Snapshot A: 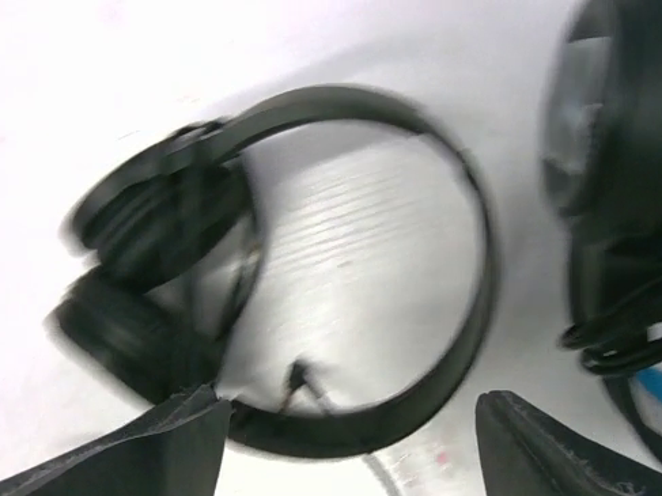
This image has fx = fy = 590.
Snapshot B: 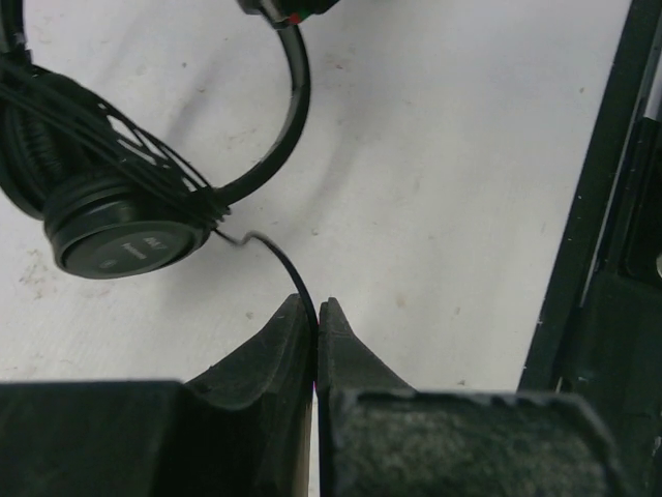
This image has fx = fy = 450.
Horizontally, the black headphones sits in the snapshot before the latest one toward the left.
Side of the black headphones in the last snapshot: left.
